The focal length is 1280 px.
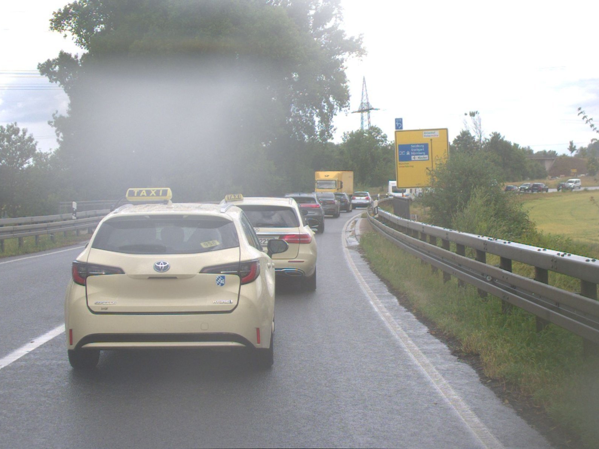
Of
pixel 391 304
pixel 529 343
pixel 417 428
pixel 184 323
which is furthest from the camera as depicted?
pixel 391 304

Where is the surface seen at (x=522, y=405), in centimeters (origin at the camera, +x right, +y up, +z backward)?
(161, -130, -928)

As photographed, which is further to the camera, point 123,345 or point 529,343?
point 529,343

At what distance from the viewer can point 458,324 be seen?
550 inches

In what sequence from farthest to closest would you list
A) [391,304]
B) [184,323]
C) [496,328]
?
[391,304] > [496,328] > [184,323]

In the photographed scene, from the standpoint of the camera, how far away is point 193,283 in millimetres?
10131

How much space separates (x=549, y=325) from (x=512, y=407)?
3.47 m

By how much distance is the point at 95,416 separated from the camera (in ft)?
32.8

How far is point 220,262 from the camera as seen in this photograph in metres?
10.2

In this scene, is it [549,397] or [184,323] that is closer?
[549,397]

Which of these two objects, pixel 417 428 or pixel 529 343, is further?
pixel 529 343

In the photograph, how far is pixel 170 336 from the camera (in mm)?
10108

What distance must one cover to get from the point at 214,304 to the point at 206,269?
0.29m

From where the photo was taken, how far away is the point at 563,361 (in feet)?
35.0

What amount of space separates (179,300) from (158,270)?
0.96 feet

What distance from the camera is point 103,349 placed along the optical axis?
1014cm

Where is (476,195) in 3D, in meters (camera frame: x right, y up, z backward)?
(5.22, 0.84, -37.90)

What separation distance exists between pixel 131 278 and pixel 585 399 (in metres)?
3.61

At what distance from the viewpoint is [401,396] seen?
990 centimetres

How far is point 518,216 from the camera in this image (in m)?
38.3

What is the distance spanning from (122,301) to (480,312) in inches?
248

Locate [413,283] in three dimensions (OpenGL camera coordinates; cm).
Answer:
(184, -96, -2078)

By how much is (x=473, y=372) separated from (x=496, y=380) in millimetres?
910
